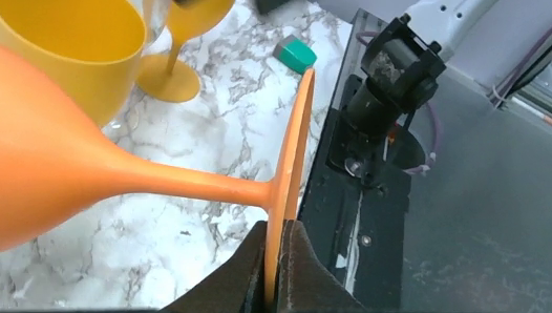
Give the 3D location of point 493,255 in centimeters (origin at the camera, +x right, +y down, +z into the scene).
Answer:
(27.3, 12.4, 55.0)

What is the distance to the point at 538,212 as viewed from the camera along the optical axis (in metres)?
0.652

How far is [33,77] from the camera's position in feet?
0.433

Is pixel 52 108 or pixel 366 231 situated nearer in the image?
pixel 52 108

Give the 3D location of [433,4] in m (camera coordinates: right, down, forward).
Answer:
(0.168, -0.161, 0.480)

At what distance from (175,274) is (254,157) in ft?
0.546

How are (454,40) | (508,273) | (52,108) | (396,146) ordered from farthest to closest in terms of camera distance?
(396,146) → (508,273) → (454,40) → (52,108)

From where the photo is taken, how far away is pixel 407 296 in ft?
1.487

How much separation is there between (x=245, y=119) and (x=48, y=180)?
40.6cm

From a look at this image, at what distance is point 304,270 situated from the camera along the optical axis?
0.319ft

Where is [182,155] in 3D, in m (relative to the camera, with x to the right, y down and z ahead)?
(-0.093, 0.000, 0.456)

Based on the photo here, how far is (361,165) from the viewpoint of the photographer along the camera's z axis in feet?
1.785

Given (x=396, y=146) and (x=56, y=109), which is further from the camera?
(x=396, y=146)

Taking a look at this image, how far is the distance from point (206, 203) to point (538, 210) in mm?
514

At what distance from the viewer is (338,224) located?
1.571 ft

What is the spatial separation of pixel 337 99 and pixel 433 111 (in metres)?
0.185

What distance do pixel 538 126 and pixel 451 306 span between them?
1.734 ft

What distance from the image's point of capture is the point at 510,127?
0.786m

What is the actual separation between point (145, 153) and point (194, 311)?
15.11 inches

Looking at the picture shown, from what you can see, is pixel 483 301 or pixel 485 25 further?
pixel 485 25

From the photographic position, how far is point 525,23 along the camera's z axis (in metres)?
0.754

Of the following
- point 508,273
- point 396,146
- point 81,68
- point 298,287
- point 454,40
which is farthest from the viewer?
point 396,146

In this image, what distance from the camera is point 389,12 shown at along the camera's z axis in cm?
80.9
